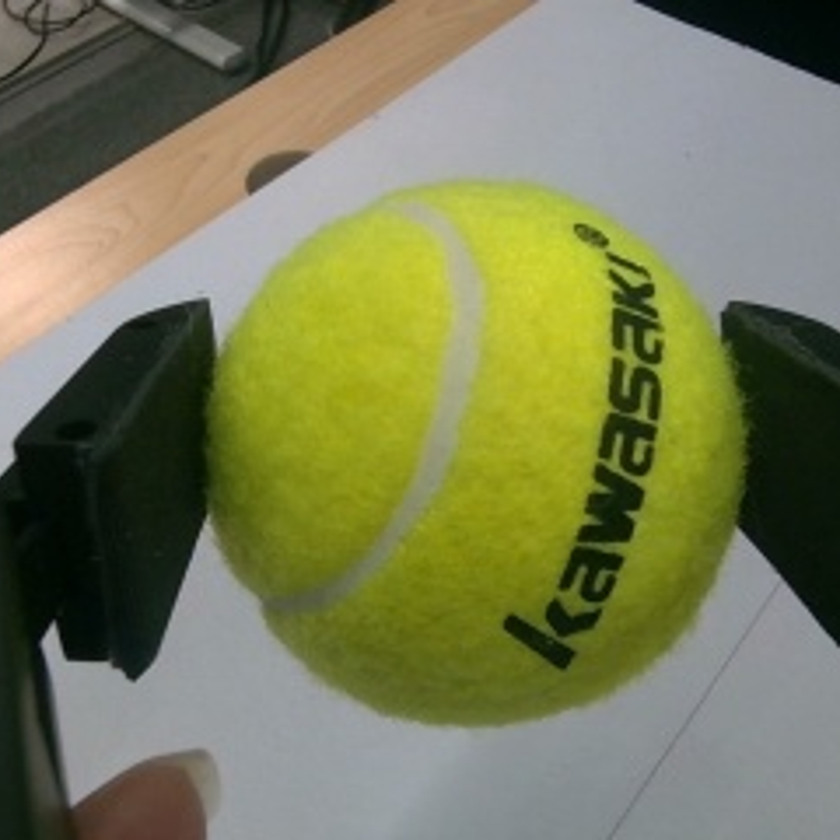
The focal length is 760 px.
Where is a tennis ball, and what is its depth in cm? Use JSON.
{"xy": [481, 435], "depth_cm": 8.1}
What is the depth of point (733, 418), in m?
0.095
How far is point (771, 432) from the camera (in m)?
0.097
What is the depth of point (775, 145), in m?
0.411
